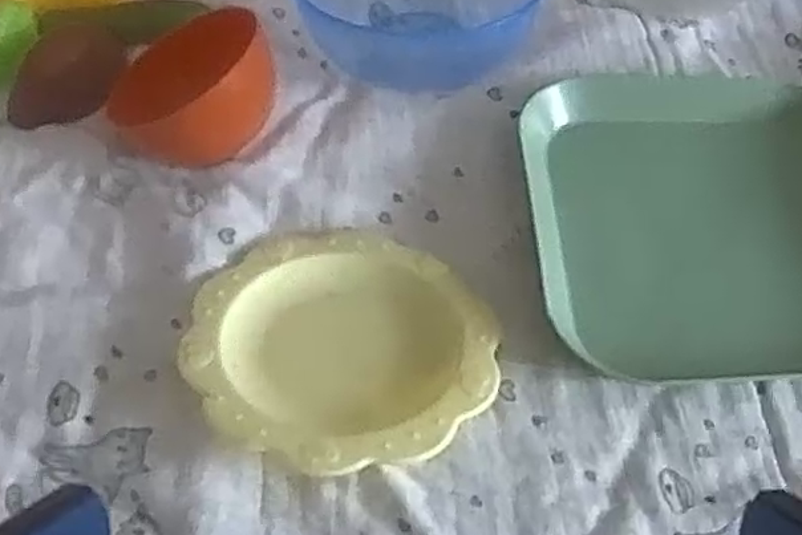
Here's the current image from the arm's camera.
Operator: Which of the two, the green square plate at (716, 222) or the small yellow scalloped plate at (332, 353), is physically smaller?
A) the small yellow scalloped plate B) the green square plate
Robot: A)
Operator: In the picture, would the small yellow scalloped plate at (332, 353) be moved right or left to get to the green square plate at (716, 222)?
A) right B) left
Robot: A)
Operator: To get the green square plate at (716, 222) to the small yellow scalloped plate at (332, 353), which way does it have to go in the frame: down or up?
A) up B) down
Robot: B)
